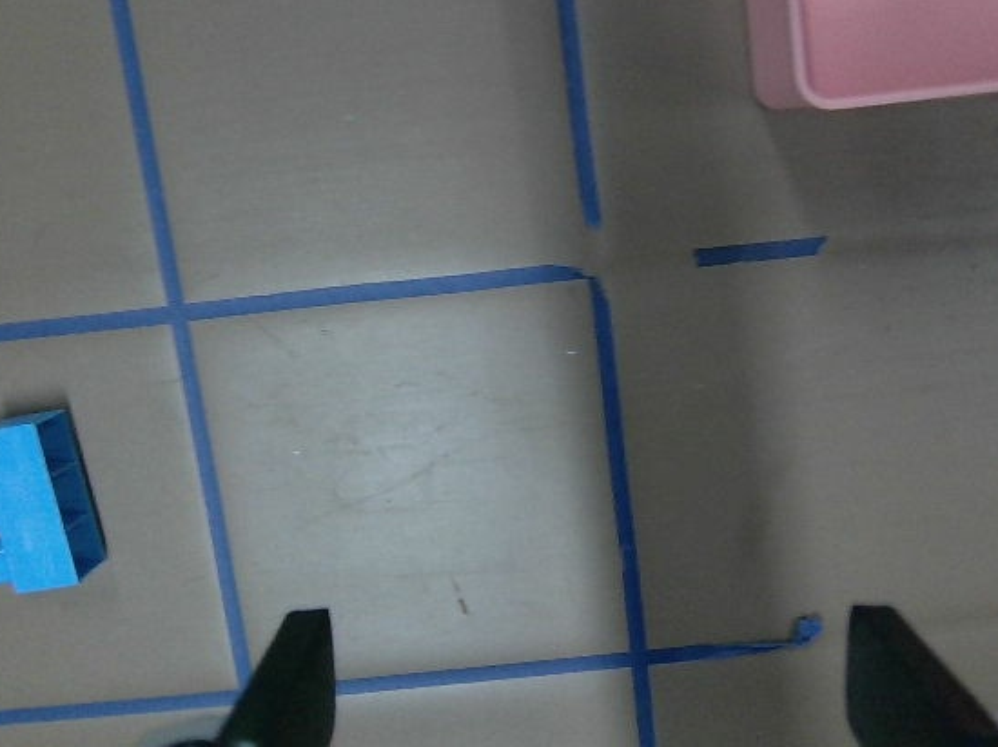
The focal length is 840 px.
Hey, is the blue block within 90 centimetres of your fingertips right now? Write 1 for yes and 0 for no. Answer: 1
